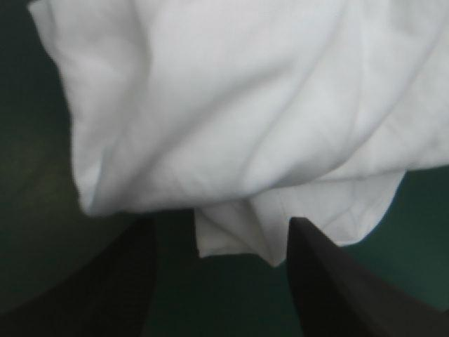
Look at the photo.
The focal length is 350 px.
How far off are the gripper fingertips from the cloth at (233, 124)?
About 1.9 in.
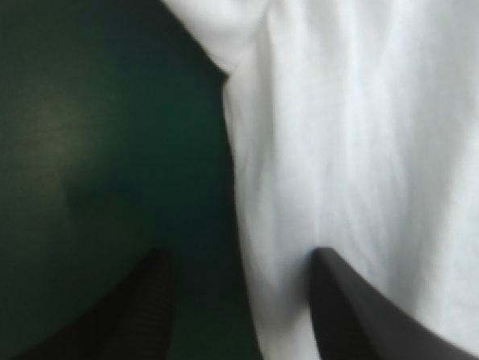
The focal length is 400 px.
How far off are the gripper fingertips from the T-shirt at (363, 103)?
About 2.4 in.
